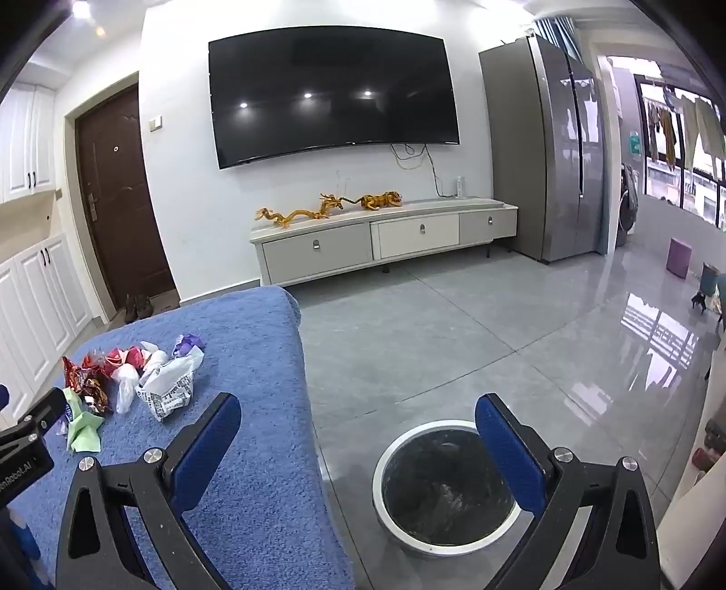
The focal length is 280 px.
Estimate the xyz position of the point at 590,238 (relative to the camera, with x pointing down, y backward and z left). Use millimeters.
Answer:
(-677, -1747, -2038)

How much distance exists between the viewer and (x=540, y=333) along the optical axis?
1047mm

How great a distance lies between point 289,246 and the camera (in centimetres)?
137.5

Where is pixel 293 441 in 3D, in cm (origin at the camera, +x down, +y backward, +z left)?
(11.3, -22.9, 5.8)

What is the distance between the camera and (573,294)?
1.300 metres

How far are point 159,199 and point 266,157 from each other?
0.709 meters

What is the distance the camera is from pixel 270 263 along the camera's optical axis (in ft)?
4.541

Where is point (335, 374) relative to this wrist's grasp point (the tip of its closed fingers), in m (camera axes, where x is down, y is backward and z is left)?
(0.176, -0.874, 0.087)

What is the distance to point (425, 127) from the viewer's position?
149.1cm

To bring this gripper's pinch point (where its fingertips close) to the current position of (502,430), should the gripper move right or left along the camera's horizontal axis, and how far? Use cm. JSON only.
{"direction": "right", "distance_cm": 4.9}

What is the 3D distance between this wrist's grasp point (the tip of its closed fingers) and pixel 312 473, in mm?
126

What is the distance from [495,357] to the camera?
96.7cm

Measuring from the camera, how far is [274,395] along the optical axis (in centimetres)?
28.1

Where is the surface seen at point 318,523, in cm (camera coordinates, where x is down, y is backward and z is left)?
(15.2, -16.2, 3.0)

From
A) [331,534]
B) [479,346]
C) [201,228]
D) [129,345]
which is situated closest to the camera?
[331,534]

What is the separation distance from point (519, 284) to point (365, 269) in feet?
3.253

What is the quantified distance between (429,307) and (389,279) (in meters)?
0.395

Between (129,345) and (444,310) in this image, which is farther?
(444,310)

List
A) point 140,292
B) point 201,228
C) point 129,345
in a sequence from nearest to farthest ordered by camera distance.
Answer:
point 129,345 → point 201,228 → point 140,292

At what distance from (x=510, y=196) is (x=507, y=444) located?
7.427ft

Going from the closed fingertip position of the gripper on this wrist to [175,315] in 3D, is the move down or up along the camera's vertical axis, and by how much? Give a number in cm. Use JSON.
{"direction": "up", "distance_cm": 3.8}

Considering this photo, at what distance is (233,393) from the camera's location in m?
0.289

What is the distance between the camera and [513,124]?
1439 mm

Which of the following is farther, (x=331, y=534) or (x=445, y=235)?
(x=445, y=235)

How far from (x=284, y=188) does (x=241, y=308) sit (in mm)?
1284

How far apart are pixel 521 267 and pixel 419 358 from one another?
119.9 cm

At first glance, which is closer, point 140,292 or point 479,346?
point 479,346
